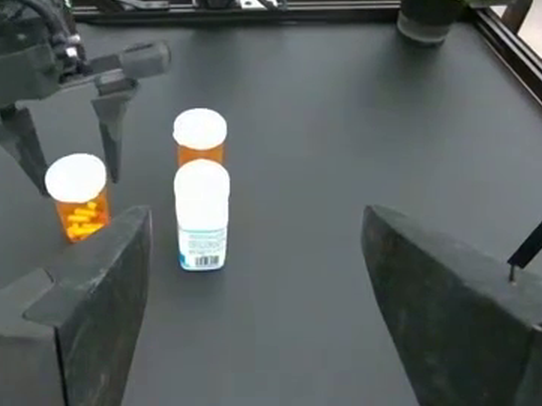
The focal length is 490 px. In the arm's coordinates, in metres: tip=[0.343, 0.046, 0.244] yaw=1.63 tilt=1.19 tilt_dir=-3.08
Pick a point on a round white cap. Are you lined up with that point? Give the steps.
Round white cap: at (201, 178)
Where the gripper would land if it went straight down: below the image
Gap right in the image ≈ -0.017 m
Gap up in the image ≈ 0.171 m
Image right, in the arm's axes = (cos(yaw), sin(yaw)) = (cos(1.63), sin(1.63)) = (-0.059, 0.998)
Image up, in the arm's axes = (-sin(yaw), cos(yaw)) = (-0.998, -0.059)
Move = gap right × image right + gap up × image up = -0.017 × (-0.059, 0.998) + 0.171 × (-0.998, -0.059) = (-0.170, -0.027) m
Goal = tip + move = (0.343, 0.046) + (-0.170, -0.027) = (0.173, 0.019) m
Distance to move = √((-0.170)² + (-0.027)²) = 0.172 m
Lined up (within 0.02 m)? 0.172 ≥ 0.02, so no
